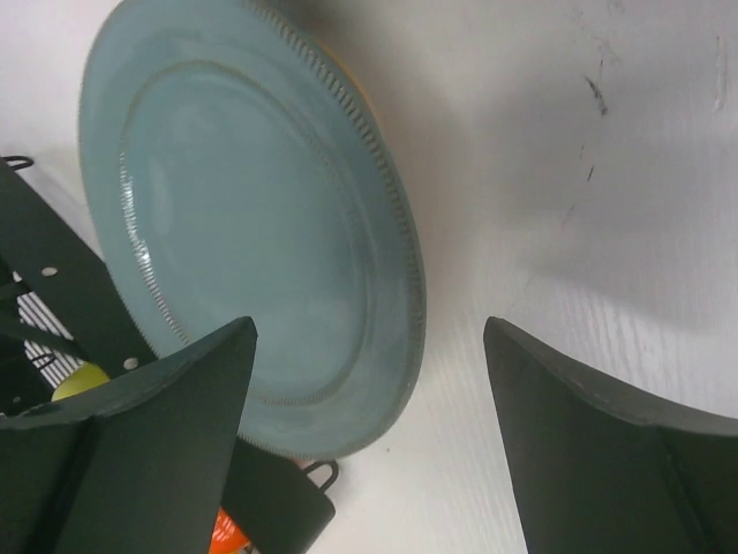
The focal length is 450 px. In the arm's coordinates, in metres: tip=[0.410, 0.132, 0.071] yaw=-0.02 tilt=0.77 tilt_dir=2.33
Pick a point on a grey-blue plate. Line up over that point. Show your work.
Grey-blue plate: at (247, 195)
Going straight down, the gripper lands at: (404, 310)
Offset right in the image ~ -0.092 m
Offset up in the image ~ 0.033 m
Image right, in the arm's axes = (cos(yaw), sin(yaw)) = (cos(-0.02), sin(-0.02)) = (1.000, -0.020)
Image up, in the arm's axes = (-sin(yaw), cos(yaw)) = (0.020, 1.000)
Move = offset right * image right + offset up * image up = -0.092 * (1.000, -0.020) + 0.033 * (0.020, 1.000) = (-0.091, 0.035) m
Goal = tip + move = (0.410, 0.132) + (-0.091, 0.035) = (0.319, 0.167) m
Length of the move = sqrt((-0.091)**2 + 0.035**2) = 0.097 m
Lined up before the move (within 0.02 m)? 0.097 >= 0.02, so no
